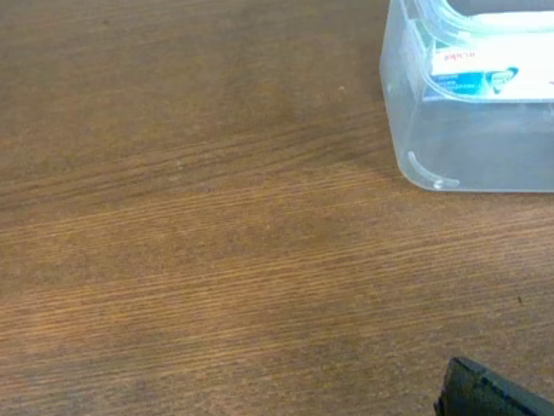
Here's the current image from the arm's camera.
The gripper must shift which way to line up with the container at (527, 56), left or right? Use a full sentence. To reach the container at (527, 56), the hand has to go right.
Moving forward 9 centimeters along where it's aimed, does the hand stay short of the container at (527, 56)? Yep
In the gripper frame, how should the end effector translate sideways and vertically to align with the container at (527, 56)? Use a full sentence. To line the gripper up with the container at (527, 56) in its own frame, it should move 16.4 centimeters right and 4.4 centimeters up.
